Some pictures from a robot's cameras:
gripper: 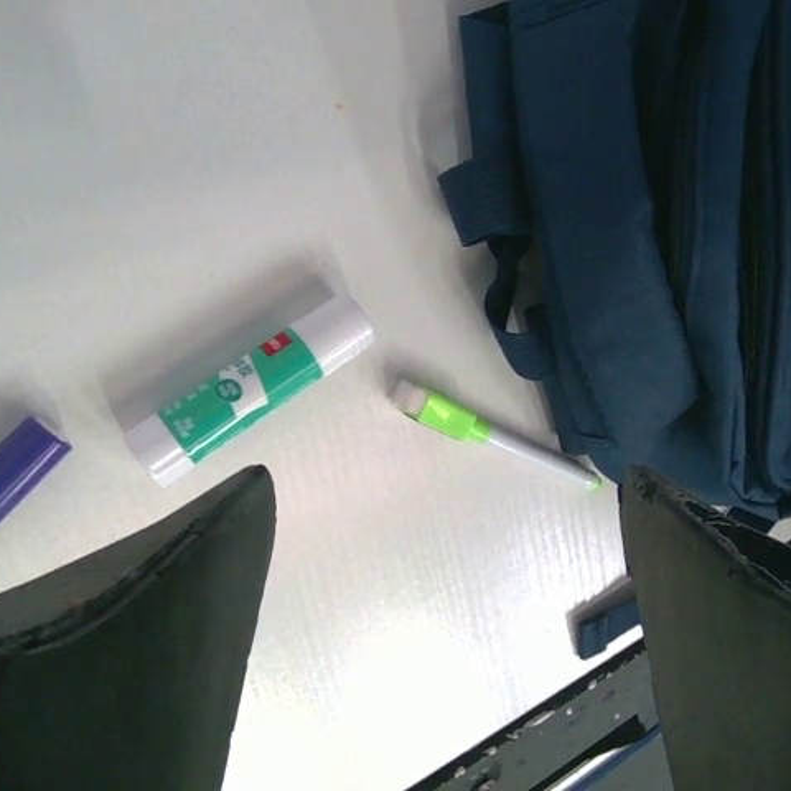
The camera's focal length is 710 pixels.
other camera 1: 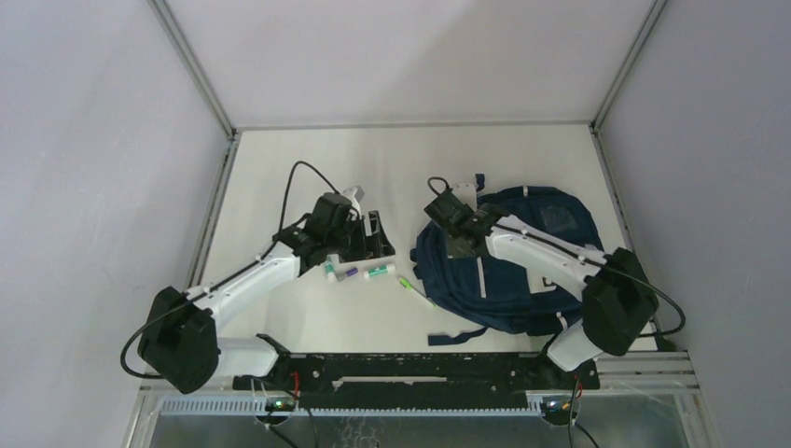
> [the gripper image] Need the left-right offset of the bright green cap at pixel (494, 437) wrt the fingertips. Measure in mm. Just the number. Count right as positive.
18
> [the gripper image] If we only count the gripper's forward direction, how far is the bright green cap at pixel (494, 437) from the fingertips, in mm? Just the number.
86
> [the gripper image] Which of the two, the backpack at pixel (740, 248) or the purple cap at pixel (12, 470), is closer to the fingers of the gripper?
purple cap
